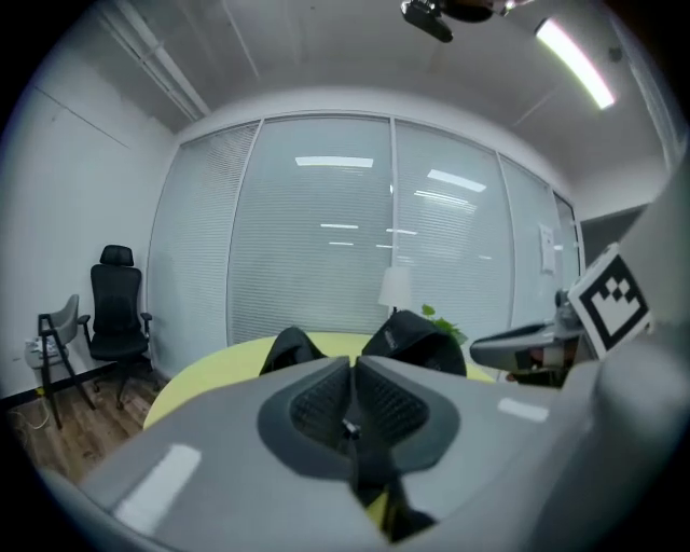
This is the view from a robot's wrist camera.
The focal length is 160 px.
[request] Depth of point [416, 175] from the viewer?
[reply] 101.3 centimeters
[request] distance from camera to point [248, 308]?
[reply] 94.8 centimeters
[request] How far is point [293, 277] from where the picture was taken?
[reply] 96.5 centimeters
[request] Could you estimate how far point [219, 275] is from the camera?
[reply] 94.7 centimeters
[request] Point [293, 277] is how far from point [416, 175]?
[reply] 111.1 centimeters
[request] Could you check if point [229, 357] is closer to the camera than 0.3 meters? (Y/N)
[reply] N
